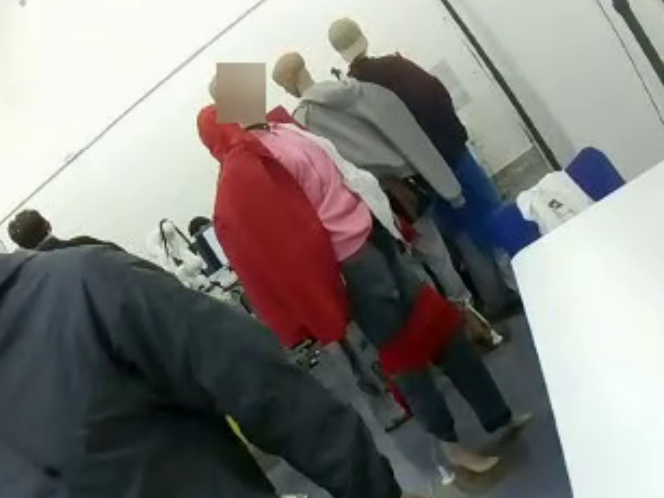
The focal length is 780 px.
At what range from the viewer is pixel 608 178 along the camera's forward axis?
2.425 metres

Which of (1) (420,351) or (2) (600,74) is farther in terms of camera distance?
(2) (600,74)

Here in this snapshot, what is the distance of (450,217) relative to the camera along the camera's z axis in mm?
3449

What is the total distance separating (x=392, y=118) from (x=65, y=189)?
2518 millimetres

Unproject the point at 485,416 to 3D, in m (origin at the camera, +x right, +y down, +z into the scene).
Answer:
(0.548, 0.578, 2.668)

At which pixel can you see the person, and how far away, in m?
(113, 473), 0.753 m

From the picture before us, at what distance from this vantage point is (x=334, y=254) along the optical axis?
2514 millimetres

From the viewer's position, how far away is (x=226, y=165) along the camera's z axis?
8.191 feet

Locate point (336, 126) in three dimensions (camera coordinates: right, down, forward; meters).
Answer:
(0.024, -0.520, 3.293)

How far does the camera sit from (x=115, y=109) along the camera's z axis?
15.376ft

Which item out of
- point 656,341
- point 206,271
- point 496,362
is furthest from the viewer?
point 206,271

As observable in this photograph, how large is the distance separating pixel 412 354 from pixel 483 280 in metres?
1.148

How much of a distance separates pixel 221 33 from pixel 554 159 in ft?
6.706

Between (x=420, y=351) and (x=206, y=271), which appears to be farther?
(x=206, y=271)

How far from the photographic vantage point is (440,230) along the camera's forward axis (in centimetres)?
347.9

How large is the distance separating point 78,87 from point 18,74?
42.1 centimetres

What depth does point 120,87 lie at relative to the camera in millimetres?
4639

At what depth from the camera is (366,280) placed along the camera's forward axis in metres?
2.528
